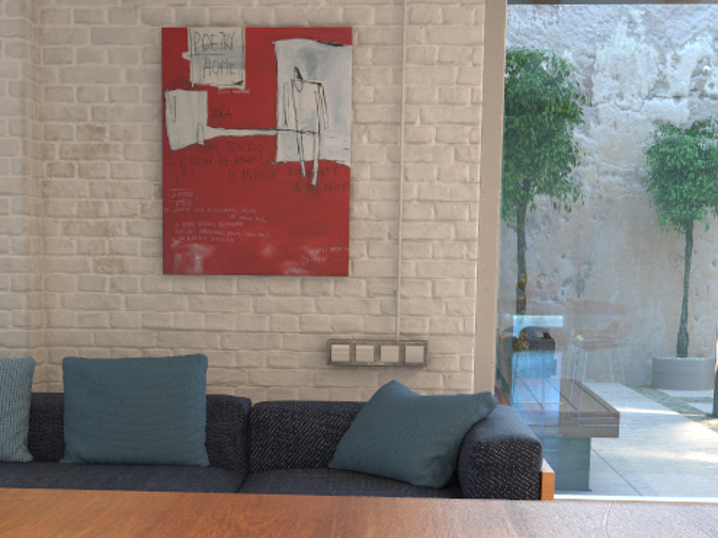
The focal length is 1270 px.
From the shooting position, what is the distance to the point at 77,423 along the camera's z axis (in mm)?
4541

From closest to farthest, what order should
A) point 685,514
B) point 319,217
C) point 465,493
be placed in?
point 685,514 → point 465,493 → point 319,217

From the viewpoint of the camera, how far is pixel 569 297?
518 cm

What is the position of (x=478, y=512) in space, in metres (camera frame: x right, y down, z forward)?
(0.11, 0.22, 1.13)

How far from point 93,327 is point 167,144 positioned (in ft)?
2.60

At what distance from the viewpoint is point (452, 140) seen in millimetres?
5105

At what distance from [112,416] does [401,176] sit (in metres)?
1.49

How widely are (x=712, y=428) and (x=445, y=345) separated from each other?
3.75 ft

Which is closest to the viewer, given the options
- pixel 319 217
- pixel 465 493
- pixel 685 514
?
pixel 685 514

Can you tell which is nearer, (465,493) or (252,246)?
(465,493)

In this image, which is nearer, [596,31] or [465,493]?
[465,493]

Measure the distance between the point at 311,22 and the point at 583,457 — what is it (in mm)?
2041

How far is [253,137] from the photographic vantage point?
5.10 meters

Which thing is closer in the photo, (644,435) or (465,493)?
(465,493)

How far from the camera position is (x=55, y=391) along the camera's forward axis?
203 inches

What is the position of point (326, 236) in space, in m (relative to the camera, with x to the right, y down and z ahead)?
(-0.13, -0.12, 5.09)

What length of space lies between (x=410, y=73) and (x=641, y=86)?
0.91 metres

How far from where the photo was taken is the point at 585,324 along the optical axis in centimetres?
518

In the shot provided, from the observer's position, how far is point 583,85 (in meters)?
5.19

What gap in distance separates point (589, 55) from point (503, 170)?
543 mm

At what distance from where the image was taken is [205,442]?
15.3ft

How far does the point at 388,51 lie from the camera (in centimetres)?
512

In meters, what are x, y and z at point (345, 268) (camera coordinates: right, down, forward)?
(-0.06, 0.00, 5.09)
